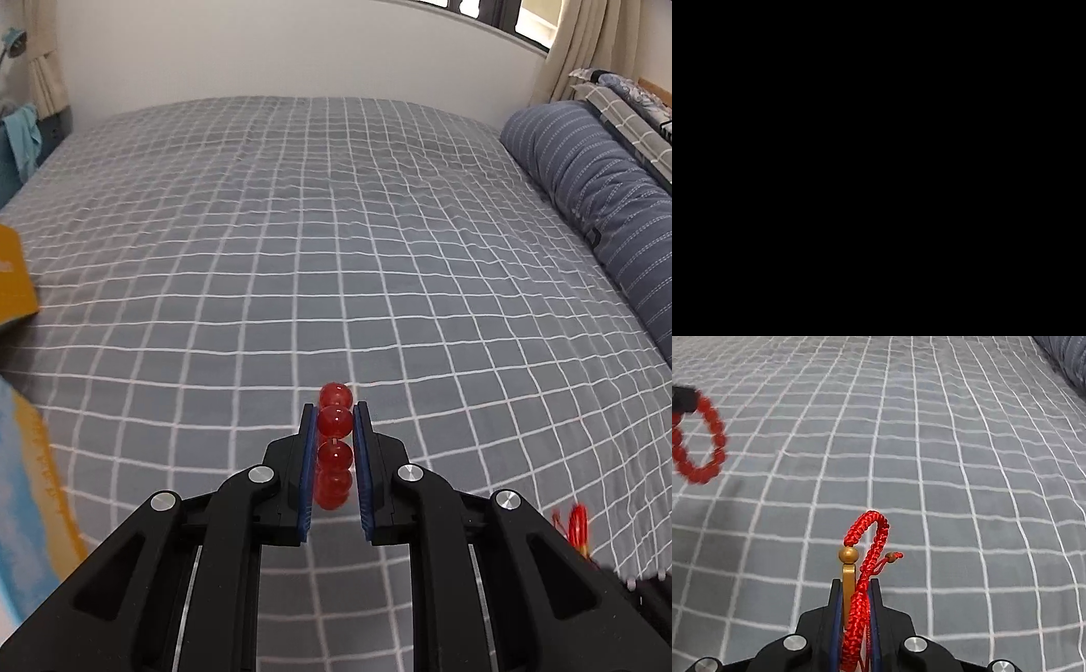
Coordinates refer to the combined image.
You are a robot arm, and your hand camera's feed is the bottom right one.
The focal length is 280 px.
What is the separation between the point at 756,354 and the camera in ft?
1.712

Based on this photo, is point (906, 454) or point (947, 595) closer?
point (947, 595)

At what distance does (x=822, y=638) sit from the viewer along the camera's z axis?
0.075m

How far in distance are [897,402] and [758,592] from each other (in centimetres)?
31.8

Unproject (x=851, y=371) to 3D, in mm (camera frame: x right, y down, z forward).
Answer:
(-44, -234, 462)

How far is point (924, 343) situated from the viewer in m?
0.602

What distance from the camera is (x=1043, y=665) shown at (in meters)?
0.174

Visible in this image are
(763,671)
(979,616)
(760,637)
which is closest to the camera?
(763,671)

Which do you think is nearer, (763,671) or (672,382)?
(763,671)

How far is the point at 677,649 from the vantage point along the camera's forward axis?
0.154m

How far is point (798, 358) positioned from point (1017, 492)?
0.469 meters

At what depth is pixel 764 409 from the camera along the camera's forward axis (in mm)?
364

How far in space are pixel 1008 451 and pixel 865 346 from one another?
1.341ft

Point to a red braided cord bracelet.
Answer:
(864, 583)

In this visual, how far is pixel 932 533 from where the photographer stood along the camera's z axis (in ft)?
0.797

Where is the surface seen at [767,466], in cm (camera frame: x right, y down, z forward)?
(-11.8, -4.2, 28.3)

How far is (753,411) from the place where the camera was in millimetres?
362

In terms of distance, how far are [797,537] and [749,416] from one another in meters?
0.222
